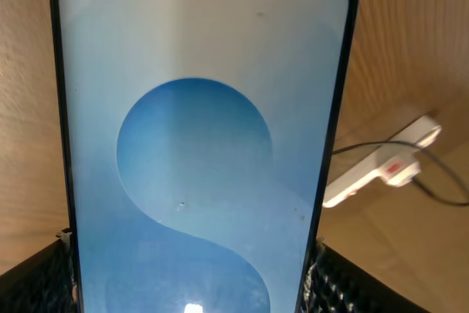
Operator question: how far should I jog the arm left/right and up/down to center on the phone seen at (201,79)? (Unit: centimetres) To line the gripper up with the phone seen at (201,79), it should move 0.3cm right and 5.8cm up.
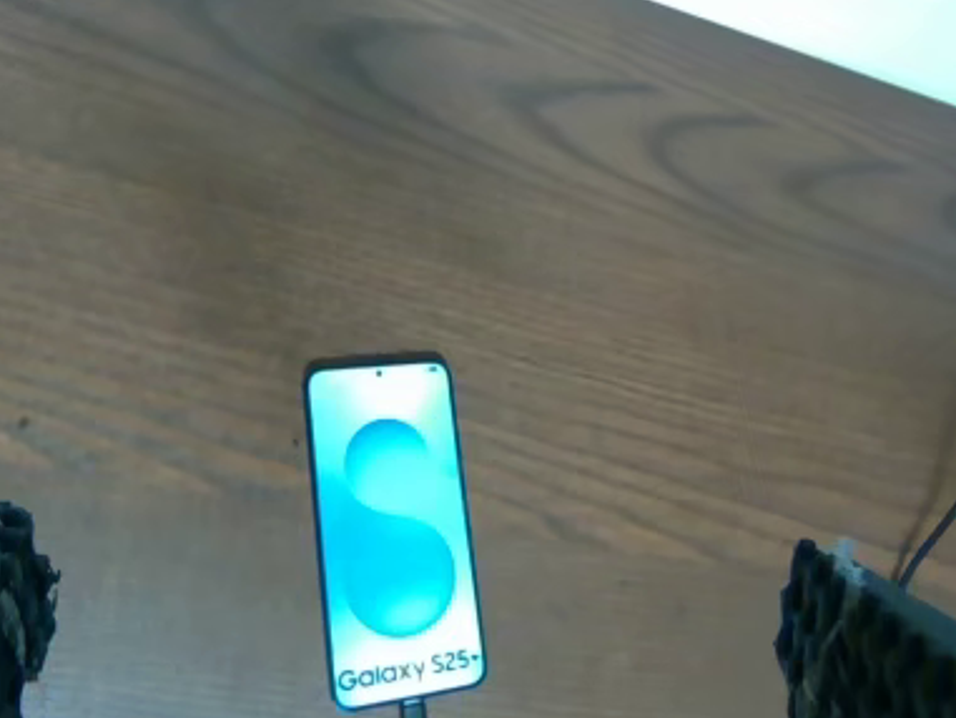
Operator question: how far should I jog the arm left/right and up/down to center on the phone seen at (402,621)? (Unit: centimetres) To line the gripper up with the phone seen at (402,621), it should move 1.0cm left and 22.7cm down.
